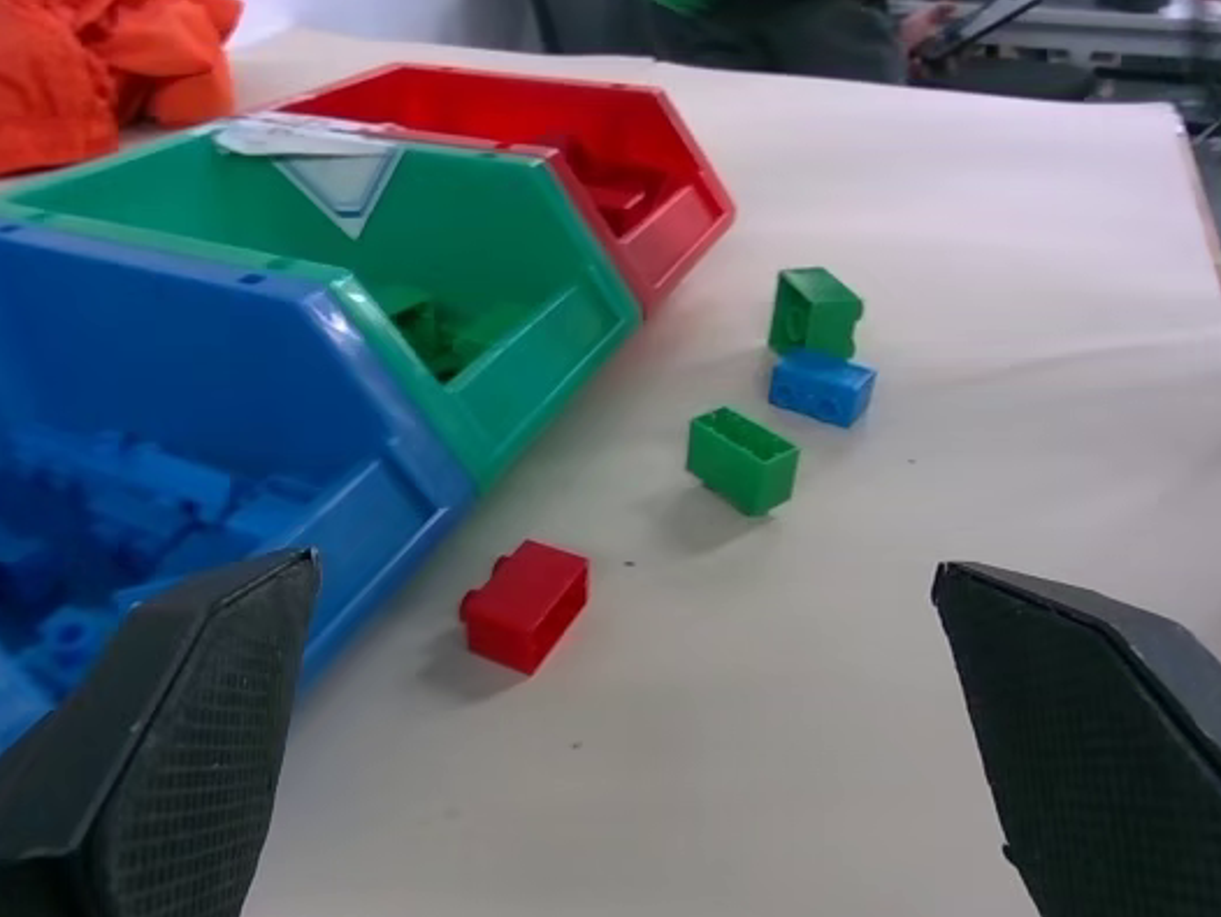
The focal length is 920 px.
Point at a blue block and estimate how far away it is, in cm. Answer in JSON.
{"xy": [820, 386], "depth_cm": 32.2}
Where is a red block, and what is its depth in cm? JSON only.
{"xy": [535, 595], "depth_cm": 23.3}
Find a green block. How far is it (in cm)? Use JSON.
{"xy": [741, 460], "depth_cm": 27.6}
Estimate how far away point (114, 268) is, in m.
0.24
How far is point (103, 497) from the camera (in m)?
0.26
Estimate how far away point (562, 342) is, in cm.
29.5
